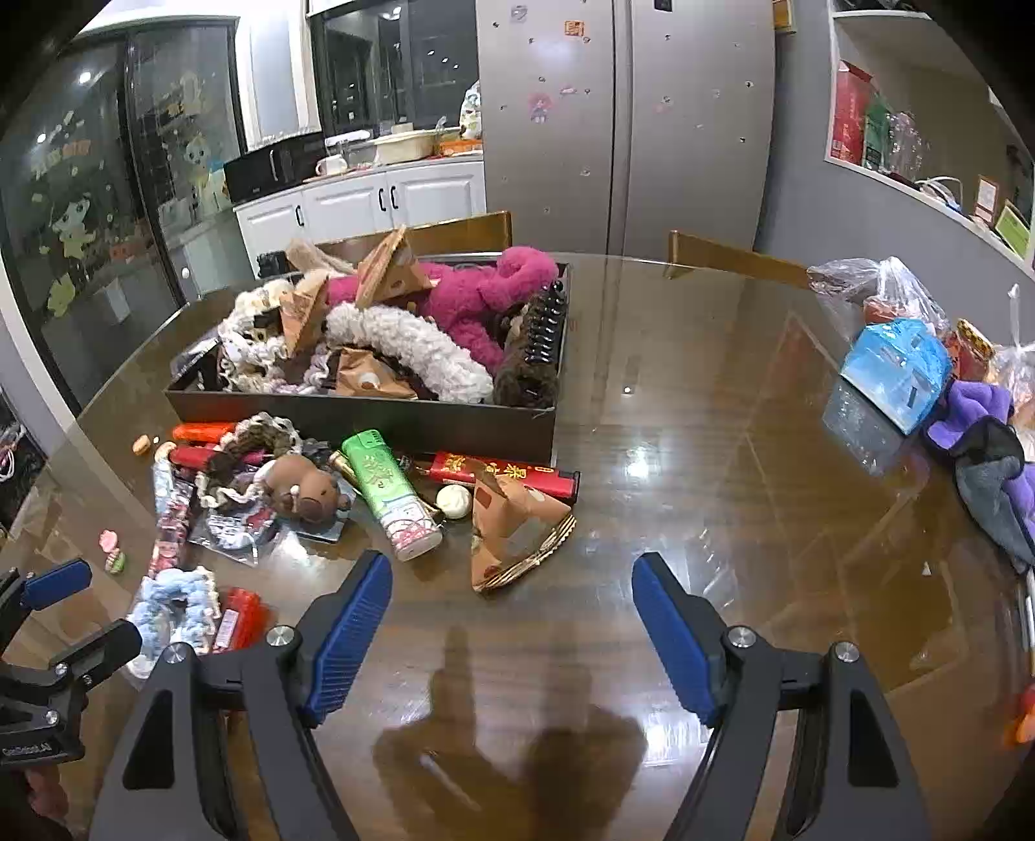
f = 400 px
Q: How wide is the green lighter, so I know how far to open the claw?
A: roughly 2.4 centimeters
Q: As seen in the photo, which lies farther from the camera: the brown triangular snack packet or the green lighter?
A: The green lighter is more distant.
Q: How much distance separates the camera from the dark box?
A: Close to 20.8 centimeters.
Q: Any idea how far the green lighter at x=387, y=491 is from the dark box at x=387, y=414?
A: The distance is about 4.6 centimeters.
